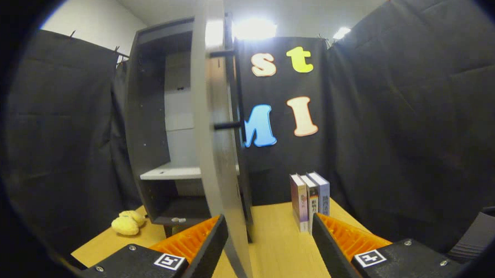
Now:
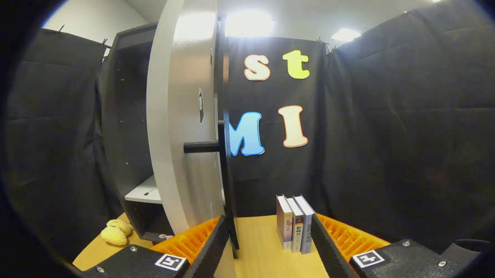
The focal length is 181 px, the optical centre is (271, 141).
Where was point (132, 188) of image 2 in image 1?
[149, 169]
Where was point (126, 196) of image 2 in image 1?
[142, 175]
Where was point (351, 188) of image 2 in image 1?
[364, 172]
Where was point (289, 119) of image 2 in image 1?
[298, 110]
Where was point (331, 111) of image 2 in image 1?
[337, 99]
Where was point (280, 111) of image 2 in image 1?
[289, 102]
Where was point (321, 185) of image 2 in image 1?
[335, 171]
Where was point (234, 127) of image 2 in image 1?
[246, 120]
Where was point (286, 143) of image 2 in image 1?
[297, 132]
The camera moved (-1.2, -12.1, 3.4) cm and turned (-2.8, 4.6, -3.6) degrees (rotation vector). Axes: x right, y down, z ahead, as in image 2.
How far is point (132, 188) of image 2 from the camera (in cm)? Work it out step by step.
Same point in image 1: (149, 169)
Lens distortion: too large to triangulate
Depth by eye ≈ 47.4 cm
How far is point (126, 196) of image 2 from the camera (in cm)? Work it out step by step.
Same point in image 1: (142, 175)
Lens distortion: too large to triangulate
Depth by eye ≈ 41.0 cm
